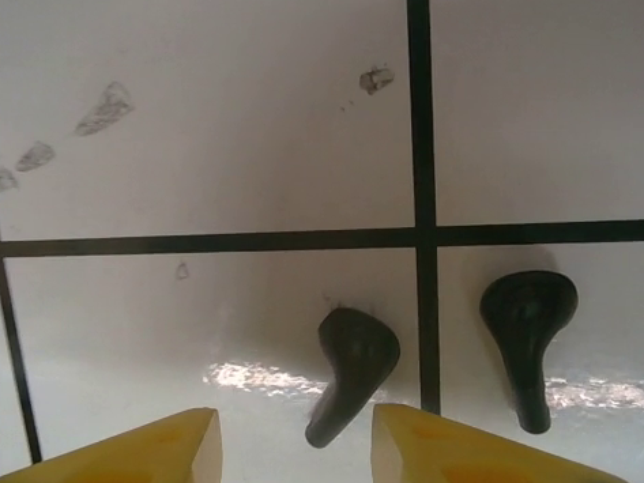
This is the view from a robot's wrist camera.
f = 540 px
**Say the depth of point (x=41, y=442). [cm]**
13.4 centimetres

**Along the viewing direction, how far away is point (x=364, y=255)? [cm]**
10.8 centimetres

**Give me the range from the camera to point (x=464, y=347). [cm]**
10.9 centimetres

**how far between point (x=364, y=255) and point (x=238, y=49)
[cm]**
4.7 centimetres

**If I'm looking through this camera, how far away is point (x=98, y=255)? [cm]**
11.9 centimetres

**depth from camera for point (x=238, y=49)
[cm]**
10.3 centimetres

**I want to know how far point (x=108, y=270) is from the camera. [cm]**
11.9 centimetres

